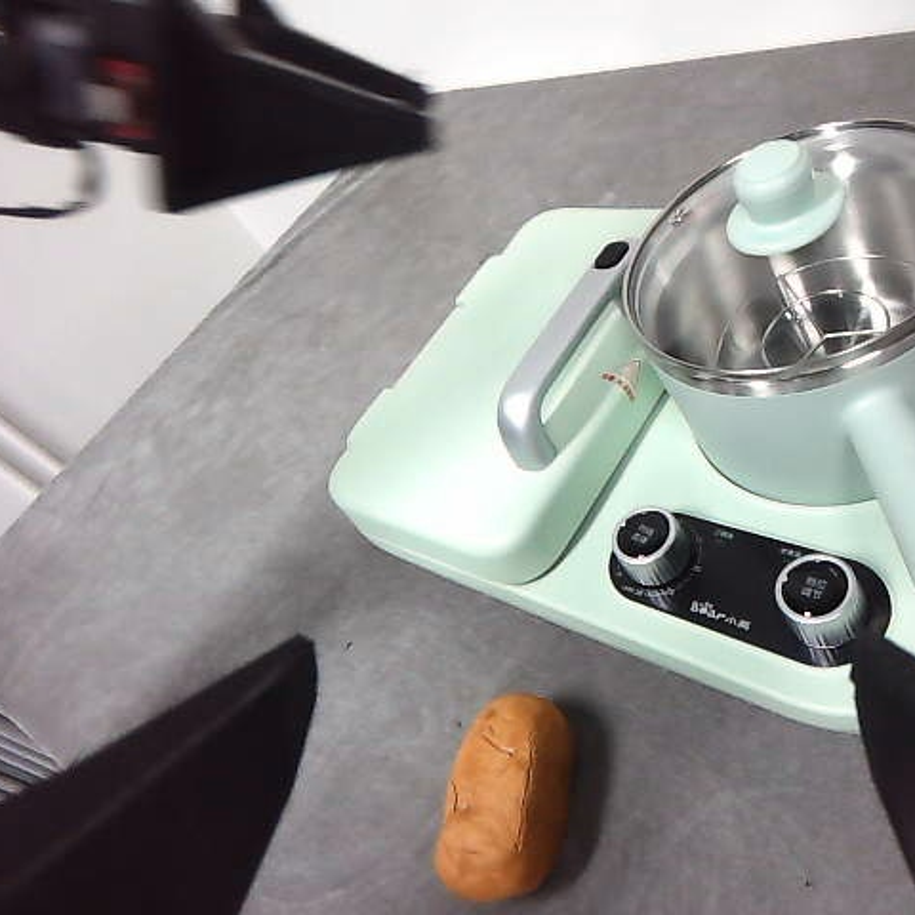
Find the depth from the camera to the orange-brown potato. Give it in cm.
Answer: 37.7 cm
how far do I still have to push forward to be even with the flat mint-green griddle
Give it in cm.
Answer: 32.8 cm
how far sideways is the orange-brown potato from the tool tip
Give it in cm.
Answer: Left by 3.5 cm
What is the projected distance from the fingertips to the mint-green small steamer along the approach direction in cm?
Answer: 22.7 cm
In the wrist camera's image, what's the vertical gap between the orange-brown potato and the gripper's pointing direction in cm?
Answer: Down by 20.4 cm
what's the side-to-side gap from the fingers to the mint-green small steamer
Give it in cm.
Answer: Right by 9.7 cm
